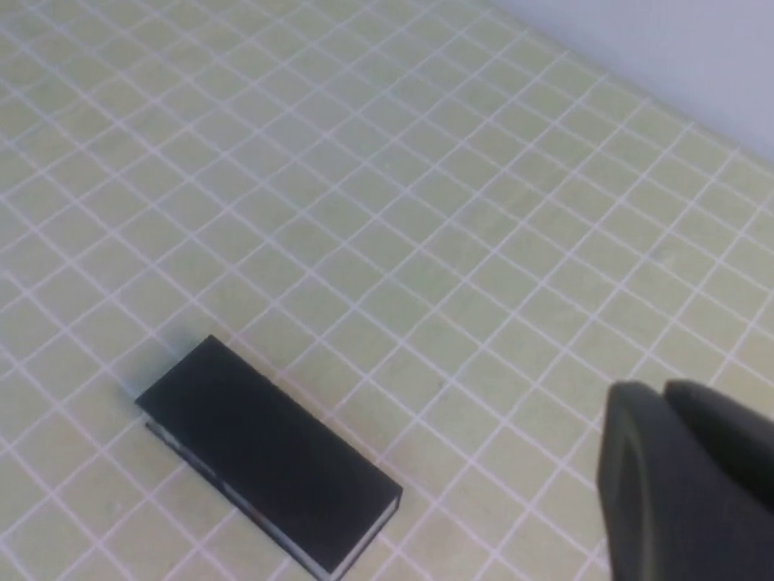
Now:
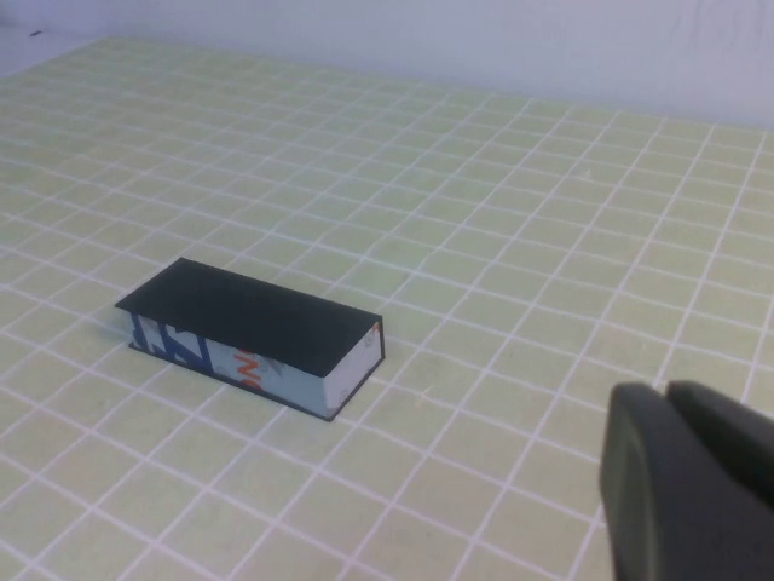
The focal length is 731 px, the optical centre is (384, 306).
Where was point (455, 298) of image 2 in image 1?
[485, 432]
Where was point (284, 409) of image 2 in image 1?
[288, 559]
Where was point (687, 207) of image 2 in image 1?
[761, 348]
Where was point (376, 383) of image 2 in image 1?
[384, 544]
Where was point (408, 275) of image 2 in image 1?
[443, 381]
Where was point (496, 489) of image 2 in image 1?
out of view
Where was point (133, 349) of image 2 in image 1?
[149, 430]
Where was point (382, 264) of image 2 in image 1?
[420, 356]
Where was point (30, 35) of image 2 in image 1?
out of view
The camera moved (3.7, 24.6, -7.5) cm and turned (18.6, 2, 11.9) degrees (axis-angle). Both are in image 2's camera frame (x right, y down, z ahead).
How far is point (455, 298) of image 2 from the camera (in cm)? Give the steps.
In image 1: (485, 432)
Lens distortion: small
With the camera's turn undone = (485, 432) rotated by (-18.6, -2, -11.9) degrees = (522, 673)
Disparity in y = 673 − 298 = 375 px
Pixels from centre = 673 − 306 = 367 px
Depth = (focal length × move down − pixels from centre × move ahead) ÷ disparity = (731 × 24.6 − 367 × (-7.5)) ÷ 375 = (17982.6 − (-2752.5)) ÷ 375 = 20735.1 ÷ 375 = 55.3 cm
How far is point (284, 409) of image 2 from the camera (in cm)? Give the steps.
In image 1: (288, 559)
Lens distortion: small
With the camera's turn undone = (288, 559) rotated by (-18.6, -2, -11.9) degrees = (334, 893)
Disparity in y = 893 − 409 = 484 px
Pixels from centre = 893 − 306 = 587 px
Depth = (focal length × move down − pixels from centre × move ahead) ÷ disparity = (731 × 24.6 − 587 × (-7.5)) ÷ 484 = (17982.6 − (-4402.5)) ÷ 484 = 22385.1 ÷ 484 = 46.3 cm
